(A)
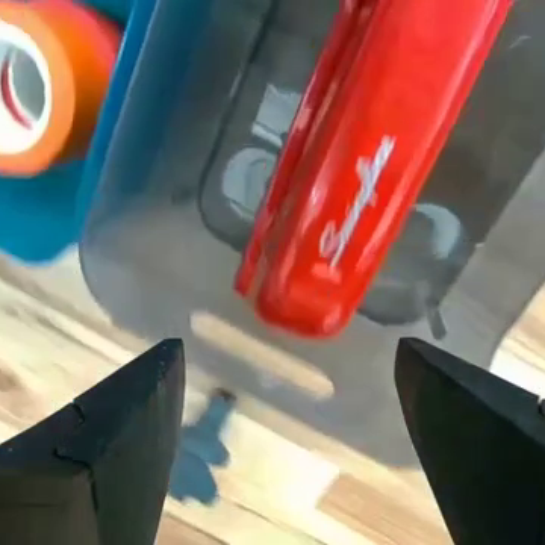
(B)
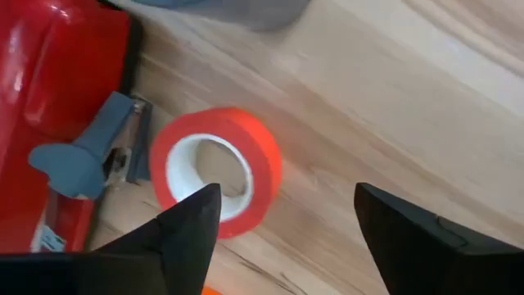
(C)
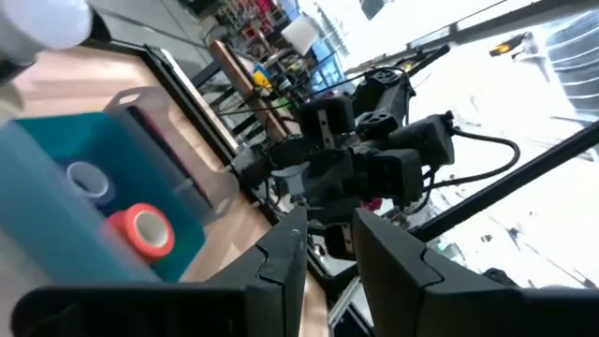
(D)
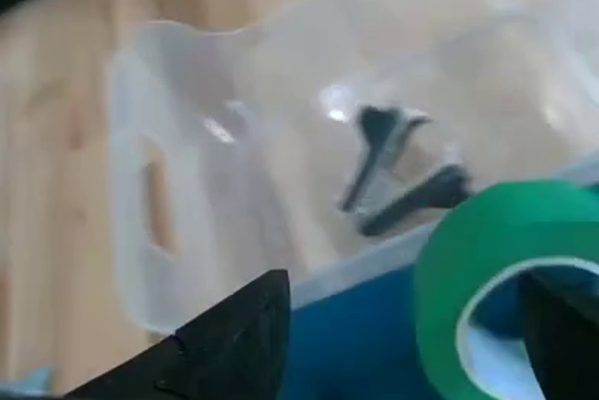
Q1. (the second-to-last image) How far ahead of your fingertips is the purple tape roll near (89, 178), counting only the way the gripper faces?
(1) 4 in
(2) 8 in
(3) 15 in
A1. (2)

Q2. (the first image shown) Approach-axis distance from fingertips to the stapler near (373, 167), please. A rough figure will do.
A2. 2 in

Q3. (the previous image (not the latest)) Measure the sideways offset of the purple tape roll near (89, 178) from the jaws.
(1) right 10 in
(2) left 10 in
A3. (2)

